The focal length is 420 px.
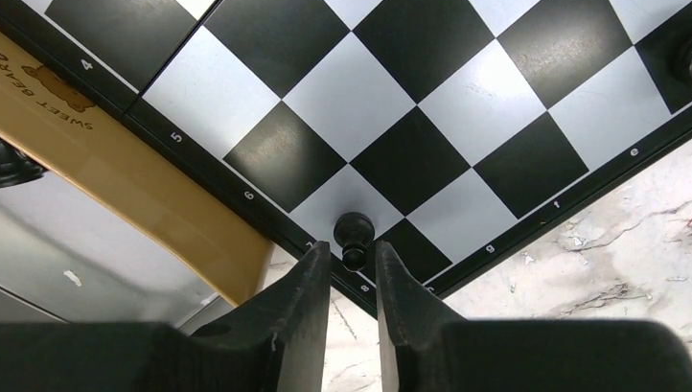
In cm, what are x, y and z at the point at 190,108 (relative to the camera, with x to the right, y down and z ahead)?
(-5.1, -2.9, 14.0)

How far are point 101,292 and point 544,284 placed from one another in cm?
21.2

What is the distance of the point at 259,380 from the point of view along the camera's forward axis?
0.063 meters

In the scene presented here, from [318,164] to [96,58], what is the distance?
77 millimetres

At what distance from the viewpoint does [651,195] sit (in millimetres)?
171

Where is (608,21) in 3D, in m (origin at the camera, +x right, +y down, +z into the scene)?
(0.080, -0.054, 0.121)

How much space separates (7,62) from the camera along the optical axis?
0.124m

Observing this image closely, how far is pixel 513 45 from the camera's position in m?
0.126

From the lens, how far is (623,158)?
14.4cm

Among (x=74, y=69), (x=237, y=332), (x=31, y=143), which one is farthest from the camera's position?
(x=74, y=69)

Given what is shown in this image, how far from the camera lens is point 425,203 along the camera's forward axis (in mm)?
156

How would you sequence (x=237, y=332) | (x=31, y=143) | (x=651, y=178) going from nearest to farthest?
(x=237, y=332)
(x=31, y=143)
(x=651, y=178)

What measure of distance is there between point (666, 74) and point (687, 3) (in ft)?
0.070

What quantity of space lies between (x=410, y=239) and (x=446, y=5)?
86 mm

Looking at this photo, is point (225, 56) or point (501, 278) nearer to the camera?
point (225, 56)

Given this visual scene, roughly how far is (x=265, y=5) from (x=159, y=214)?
0.071m

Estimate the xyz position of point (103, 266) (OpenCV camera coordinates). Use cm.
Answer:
(-10.9, 3.2, 19.4)

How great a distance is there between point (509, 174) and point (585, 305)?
10.6 centimetres

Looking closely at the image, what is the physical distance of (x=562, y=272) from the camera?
0.193 m

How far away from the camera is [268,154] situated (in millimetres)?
148

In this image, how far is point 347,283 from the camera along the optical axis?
0.177 metres

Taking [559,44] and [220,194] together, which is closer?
[559,44]

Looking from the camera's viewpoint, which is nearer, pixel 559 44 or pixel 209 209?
pixel 559 44
